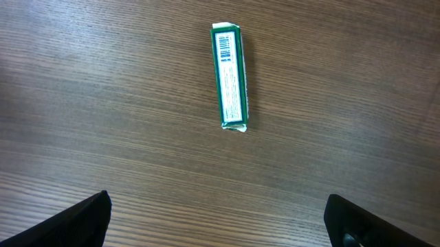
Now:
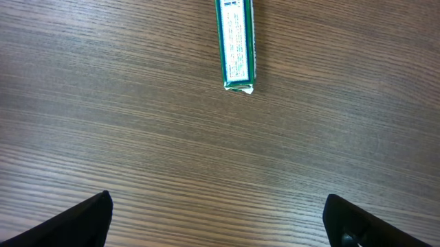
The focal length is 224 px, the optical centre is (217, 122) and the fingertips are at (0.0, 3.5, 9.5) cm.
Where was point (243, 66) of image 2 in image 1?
[238, 110]
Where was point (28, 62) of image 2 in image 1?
[53, 105]
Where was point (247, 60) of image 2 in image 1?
[240, 104]
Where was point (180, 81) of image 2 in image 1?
[183, 120]
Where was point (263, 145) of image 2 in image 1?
[257, 176]
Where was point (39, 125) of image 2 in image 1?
[56, 158]
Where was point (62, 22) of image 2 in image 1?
[85, 72]
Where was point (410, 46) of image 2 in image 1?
[376, 90]
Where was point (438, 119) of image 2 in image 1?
[408, 150]
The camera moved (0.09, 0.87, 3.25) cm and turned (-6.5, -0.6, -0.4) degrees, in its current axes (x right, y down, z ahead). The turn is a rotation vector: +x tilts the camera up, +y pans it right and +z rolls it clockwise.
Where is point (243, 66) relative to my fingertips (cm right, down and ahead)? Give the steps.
Same point in image 1: (238, 110)
Lens distortion: small
Without the rotation = (238, 110) rotated by (6.5, 0.6, 0.4) degrees = (241, 84)
Shift in y = 84 - 66 = 18 px
Pixels from centre = 84 - 122 = -38 px
Depth = (focal length * move down - pixels from centre * move ahead) / shift = (224 * 0.87 - (-38) * 3.25) / 18 = (194.88 - (-123.5)) / 18 = 318.38 / 18 = 17.7 cm
Right of the camera = (x - centre x) * depth / focal length = (243 - 217) * 17.7 / 224 = 2.1 cm
Down from the camera = (y - centre y) * depth / focal length = (66 - 122) * 17.7 / 224 = -4.4 cm
From the fingertips = (right, down, depth) - fingertips = (2.1, -4.4, 17.7) - (0.0, 3.5, 9.5) = (2.1, -7.9, 8.2) cm
Between the fingers? no
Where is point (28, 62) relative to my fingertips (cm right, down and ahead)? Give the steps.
Same point in image 1: (53, 105)
Lens distortion: small
Without the rotation = (53, 105) rotated by (6.5, 0.6, 0.4) degrees = (54, 78)
Shift in x = 54 - 28 = 26 px
Pixels from centre = 54 - 217 = -163 px
Depth = (focal length * move right - pixels from centre * move ahead) / shift = (224 * 0.09 - (-163) * 3.25) / 26 = (20.16 - (-529.75)) / 26 = 549.91 / 26 = 21.2 cm
Right of the camera ≈ -18.2 cm
Down from the camera ≈ -5.8 cm
From the fingertips = (right, down, depth) - fingertips = (-18.2, -5.8, 21.2) - (0.0, 3.5, 9.5) = (-18.2, -9.3, 11.7) cm
Between the fingers? no
